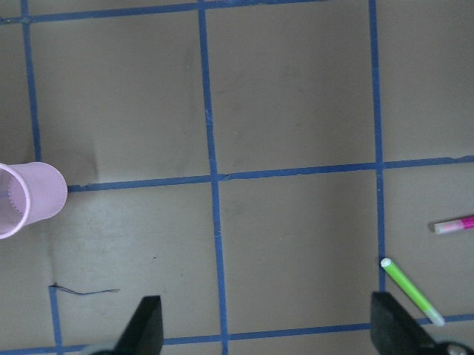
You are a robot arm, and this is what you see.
1. Sideways, where's the pink pen at pixel column 445, row 228 compared to the fingertips? Tell me briefly.
About 287 mm right, I think.
2. Sideways, where's the cup at pixel column 33, row 188 compared to the fingertips? Tell me briefly.
About 255 mm left, I think.
3. Distance of the pink pen at pixel column 445, row 228 from the lens? Tell me briefly.
Looks like 498 mm.
4. how much further does the gripper need to advance to be level with the cup at pixel column 33, row 188
Tell me briefly.
About 249 mm, forward only.
5. wrist camera vertical offset from the gripper's centerline to the cup at pixel column 33, row 188
Tell me briefly.
It's 18 mm up.
